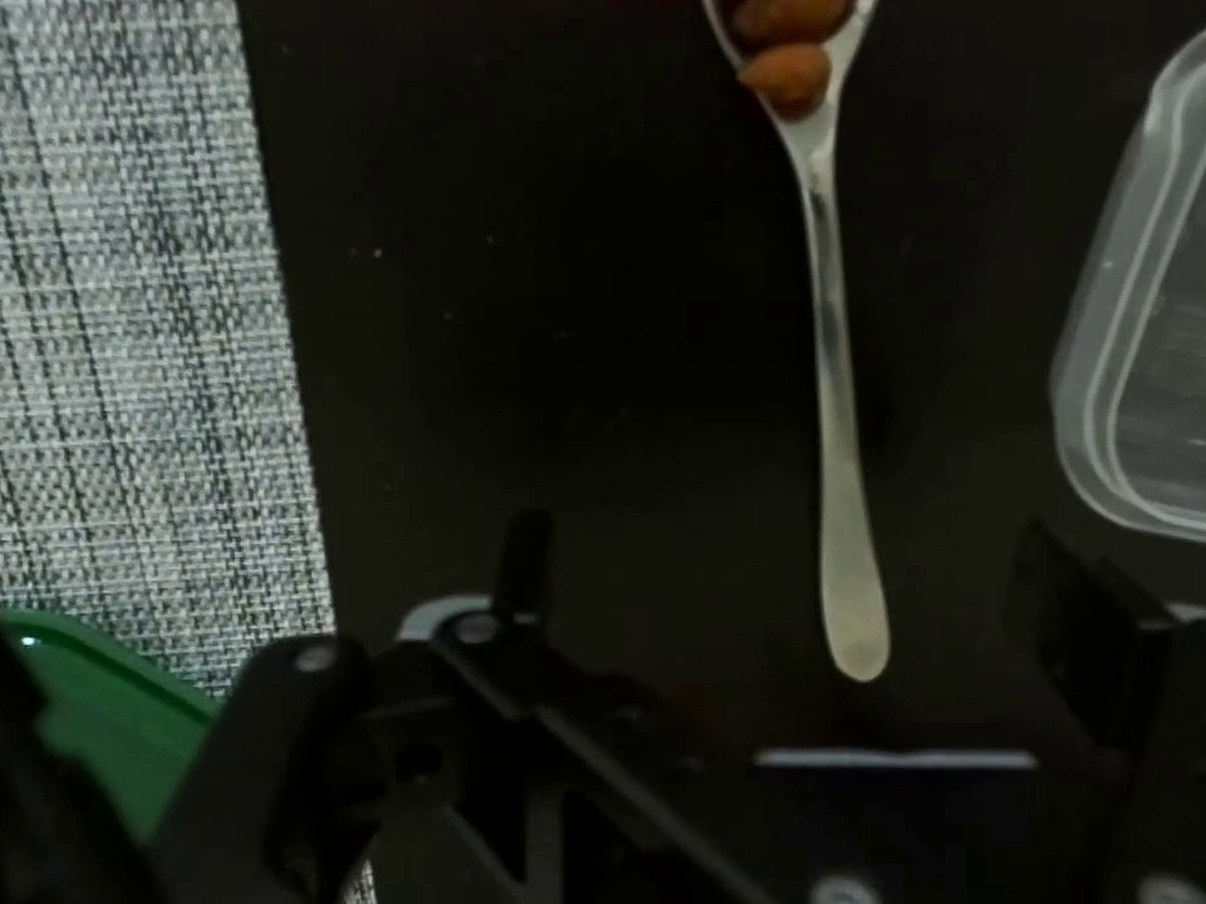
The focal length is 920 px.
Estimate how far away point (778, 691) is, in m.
0.208
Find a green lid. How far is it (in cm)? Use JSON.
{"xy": [116, 716], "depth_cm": 19.1}
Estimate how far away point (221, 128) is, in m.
0.163
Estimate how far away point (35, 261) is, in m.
0.167
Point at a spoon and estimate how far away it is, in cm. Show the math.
Position in the image: (837, 377)
Edges: (822, 103), (835, 661)
Size in pixels = √((835 - 822)² + (661 - 103)²) = 558 px
True size ≈ 11.6 cm
Distance from the camera = focal length · true size / size in pixels = 920 · 11.6 / 558 = 19.1 cm
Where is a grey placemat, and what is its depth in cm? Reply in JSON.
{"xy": [50, 315], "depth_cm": 17.1}
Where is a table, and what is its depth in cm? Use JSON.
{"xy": [554, 315], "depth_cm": 17.8}
